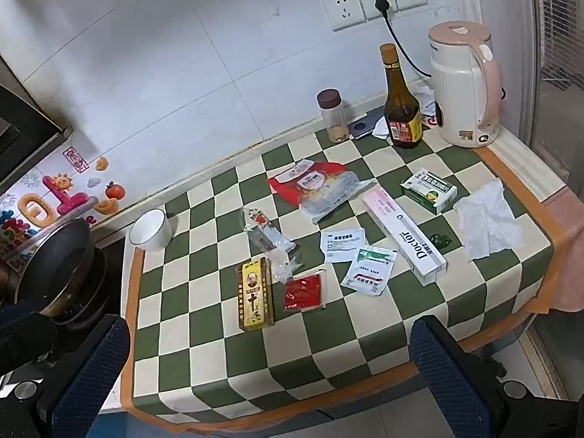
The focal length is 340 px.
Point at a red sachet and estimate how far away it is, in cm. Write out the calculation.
Location: (304, 291)
Endpoints: (284, 292), (321, 292)
Size in the image = 321 - 284 = 37 px
Real size: about 6.4 cm
Depth = focal length * real size / size in the image = 340 * 6.4 / 37 = 58.8 cm
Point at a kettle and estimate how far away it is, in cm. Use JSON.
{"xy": [466, 86], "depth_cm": 50.9}
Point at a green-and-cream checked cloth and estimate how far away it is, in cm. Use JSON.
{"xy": [327, 363], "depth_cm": 49.7}
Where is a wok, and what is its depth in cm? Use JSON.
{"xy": [58, 271], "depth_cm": 83.5}
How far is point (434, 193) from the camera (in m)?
0.563
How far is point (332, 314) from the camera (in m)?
0.516
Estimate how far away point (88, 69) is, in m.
0.626
